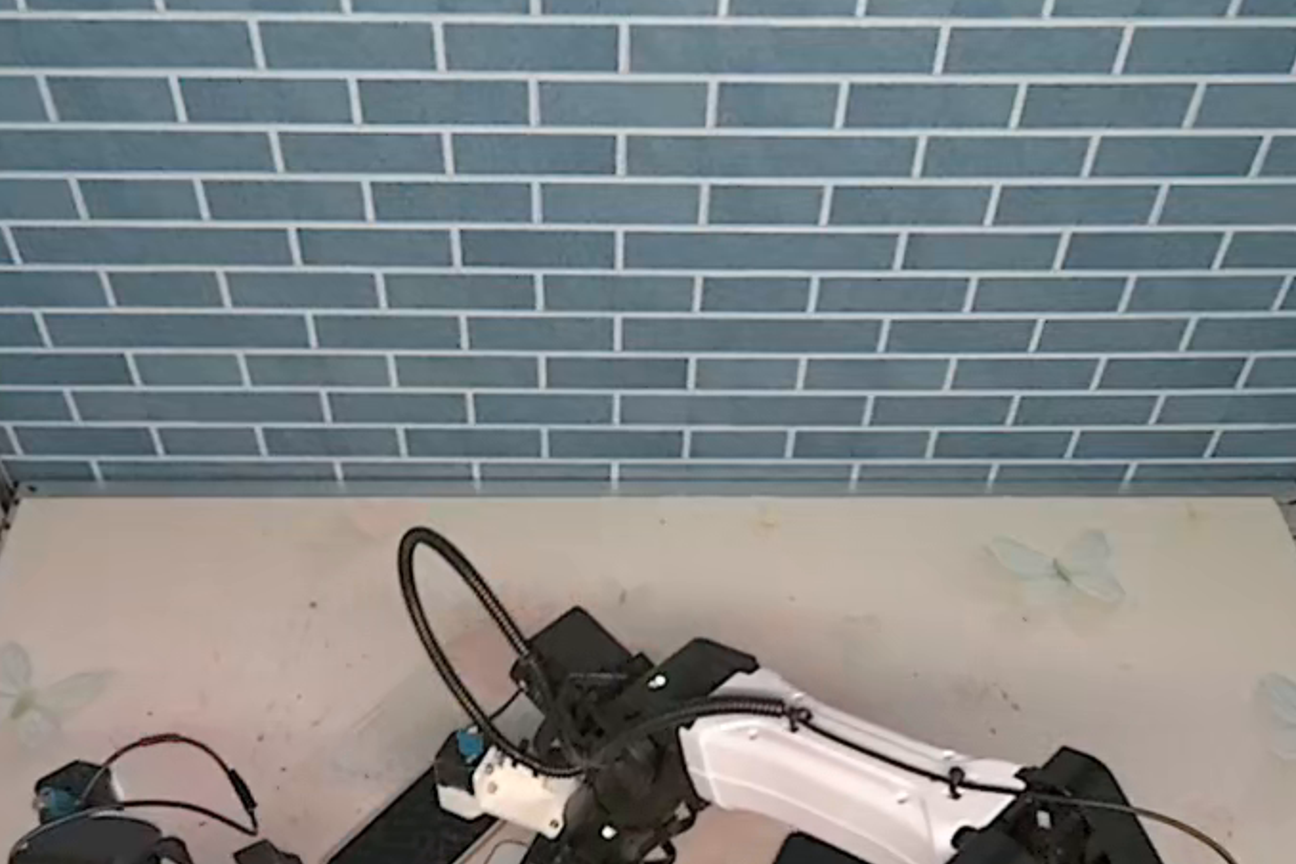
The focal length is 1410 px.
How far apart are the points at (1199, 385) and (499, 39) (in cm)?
64.5
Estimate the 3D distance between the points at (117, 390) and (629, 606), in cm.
47.1
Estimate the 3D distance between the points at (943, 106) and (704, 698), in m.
0.509
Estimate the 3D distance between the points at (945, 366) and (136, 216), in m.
0.651
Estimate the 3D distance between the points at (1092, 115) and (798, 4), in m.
0.234
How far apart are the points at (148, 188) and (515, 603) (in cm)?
41.9
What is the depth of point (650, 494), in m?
1.247
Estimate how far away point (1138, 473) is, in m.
1.268
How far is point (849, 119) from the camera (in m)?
1.000
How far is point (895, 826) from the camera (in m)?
0.631
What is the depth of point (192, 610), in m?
1.169
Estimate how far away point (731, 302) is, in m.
1.114
